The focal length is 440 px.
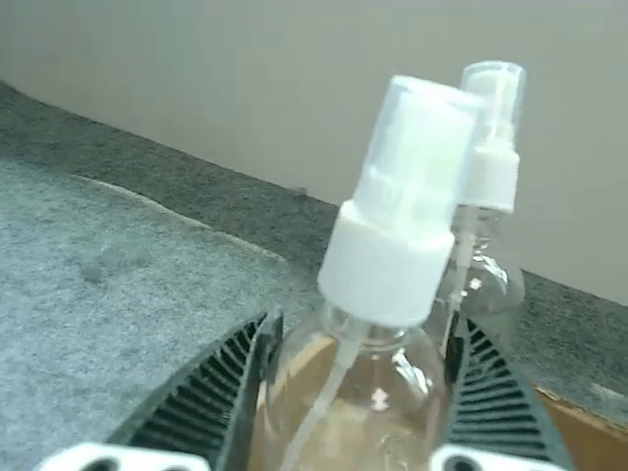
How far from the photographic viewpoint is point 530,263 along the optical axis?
320mm

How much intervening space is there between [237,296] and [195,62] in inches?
9.29

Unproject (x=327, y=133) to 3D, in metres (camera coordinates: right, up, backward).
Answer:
(0.001, 0.082, -0.353)

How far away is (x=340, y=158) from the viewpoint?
355 mm

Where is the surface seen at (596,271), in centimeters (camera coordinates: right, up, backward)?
(18.4, -2.4, -30.2)

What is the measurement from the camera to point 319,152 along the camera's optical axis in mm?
362

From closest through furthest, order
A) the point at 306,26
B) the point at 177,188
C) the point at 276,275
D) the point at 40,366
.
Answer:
1. the point at 40,366
2. the point at 276,275
3. the point at 306,26
4. the point at 177,188

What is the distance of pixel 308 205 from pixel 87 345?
0.200 m

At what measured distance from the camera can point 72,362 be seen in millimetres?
198

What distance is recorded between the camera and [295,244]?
310 millimetres

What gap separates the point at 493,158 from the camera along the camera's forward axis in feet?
0.357

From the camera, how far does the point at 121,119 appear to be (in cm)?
45.2

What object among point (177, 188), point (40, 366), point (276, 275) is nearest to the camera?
point (40, 366)

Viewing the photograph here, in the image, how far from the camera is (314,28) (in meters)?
0.325

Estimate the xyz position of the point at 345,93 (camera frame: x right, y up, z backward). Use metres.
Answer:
(0.015, 0.107, -0.334)

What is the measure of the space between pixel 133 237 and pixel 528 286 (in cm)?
26.7

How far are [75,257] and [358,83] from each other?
8.74 inches

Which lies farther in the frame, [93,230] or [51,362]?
[93,230]

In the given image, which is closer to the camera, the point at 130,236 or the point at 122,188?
the point at 130,236

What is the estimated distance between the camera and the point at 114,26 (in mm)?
411

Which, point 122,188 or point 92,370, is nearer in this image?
point 92,370

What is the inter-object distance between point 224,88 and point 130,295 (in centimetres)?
21.4

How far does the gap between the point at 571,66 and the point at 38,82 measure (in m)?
0.521
